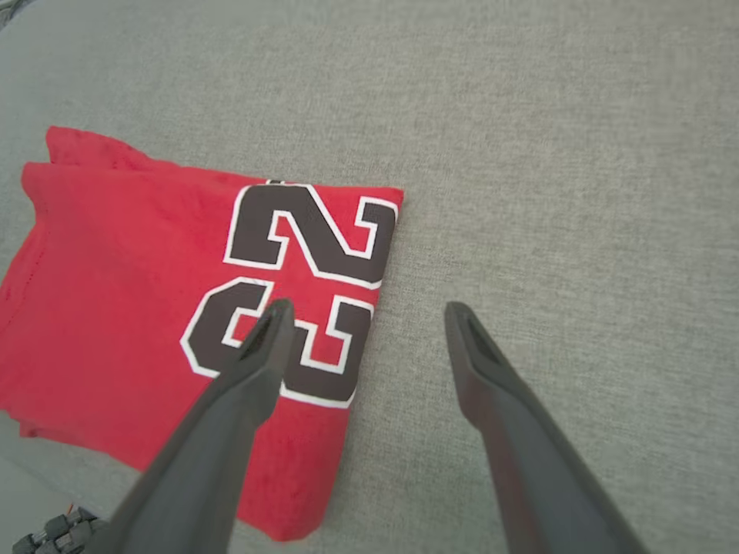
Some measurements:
The depth of the point at (503,65) exceeds that of the point at (723,535) by 0.070 m.
The depth of the point at (485,306) exceeds that of the point at (515,536) by 0.096 m.
By my estimate, the point at (677,178) is 0.155 m from the camera.
The distance between the camera and the point at (189,47) comes out to 0.273 m.
